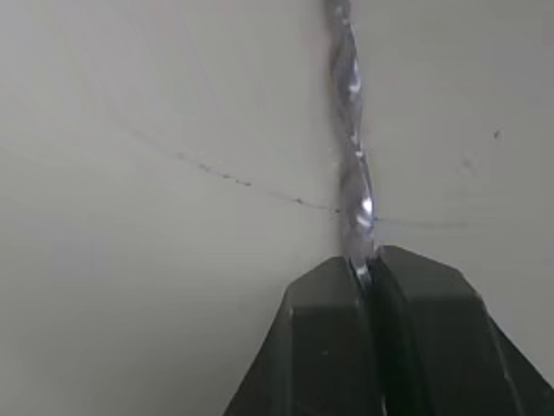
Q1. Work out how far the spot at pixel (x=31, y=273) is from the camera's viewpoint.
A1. 10.0 centimeters

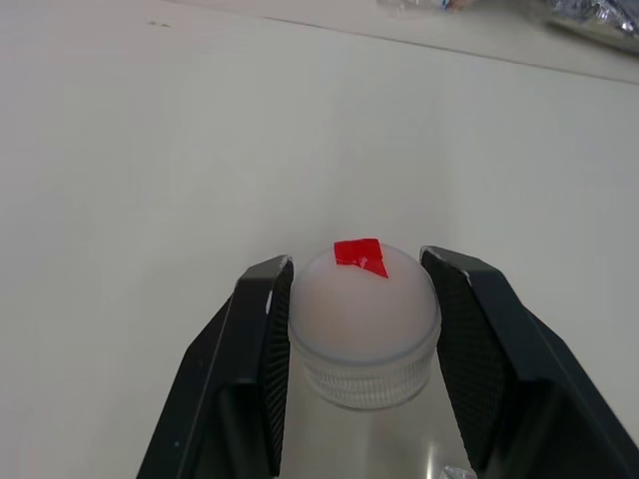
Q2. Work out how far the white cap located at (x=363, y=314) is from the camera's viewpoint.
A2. 8.1 centimeters

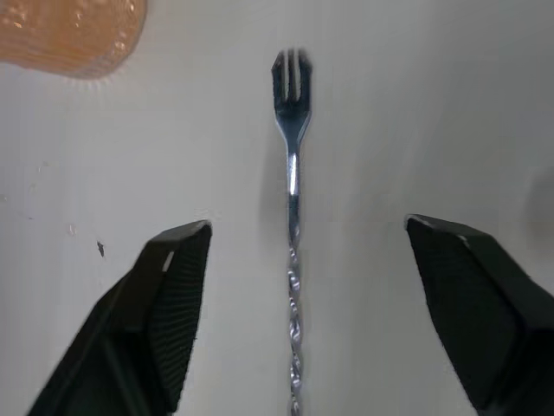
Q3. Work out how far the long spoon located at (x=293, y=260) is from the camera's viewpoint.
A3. 13.6 centimeters

